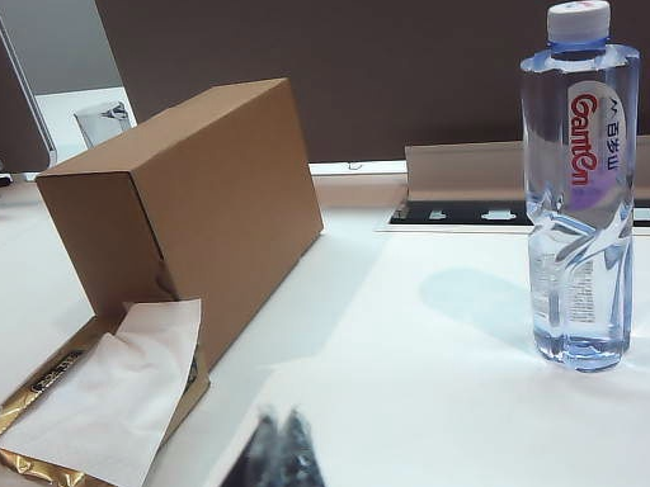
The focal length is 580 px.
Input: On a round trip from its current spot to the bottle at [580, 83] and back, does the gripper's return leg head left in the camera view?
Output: yes
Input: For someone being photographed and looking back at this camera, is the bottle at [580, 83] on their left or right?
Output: left
